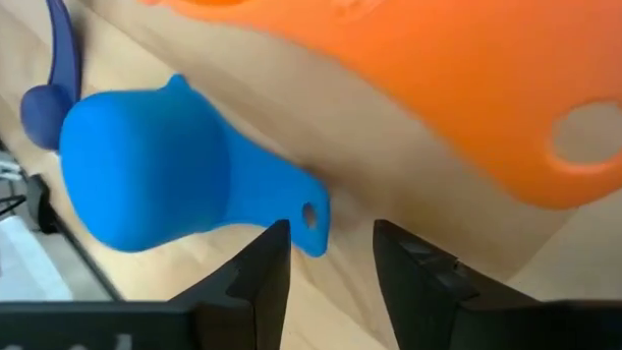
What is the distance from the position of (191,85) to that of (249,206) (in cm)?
6.4

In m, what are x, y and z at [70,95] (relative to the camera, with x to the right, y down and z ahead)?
(-0.169, -0.056, 0.226)

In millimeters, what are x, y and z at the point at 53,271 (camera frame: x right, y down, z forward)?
(-270, 101, 336)

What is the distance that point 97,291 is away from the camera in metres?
0.278

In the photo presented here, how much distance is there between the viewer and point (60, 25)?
204 millimetres

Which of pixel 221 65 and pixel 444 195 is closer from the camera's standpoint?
pixel 444 195

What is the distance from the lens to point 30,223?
13.49 inches

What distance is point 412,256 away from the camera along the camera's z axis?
7.7 cm

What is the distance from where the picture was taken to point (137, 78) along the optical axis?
18.0 centimetres

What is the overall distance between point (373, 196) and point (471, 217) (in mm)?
31

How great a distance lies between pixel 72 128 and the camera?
13.3 cm

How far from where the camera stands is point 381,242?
0.317 feet

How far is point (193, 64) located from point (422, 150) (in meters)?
0.111

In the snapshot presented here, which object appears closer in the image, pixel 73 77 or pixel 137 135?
pixel 137 135

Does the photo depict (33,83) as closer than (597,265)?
No

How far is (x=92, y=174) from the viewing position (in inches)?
5.12

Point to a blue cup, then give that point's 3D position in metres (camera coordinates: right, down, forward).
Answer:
[150,183], at (-0.060, 0.003, 0.122)

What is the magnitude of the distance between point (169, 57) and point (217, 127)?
0.159 ft
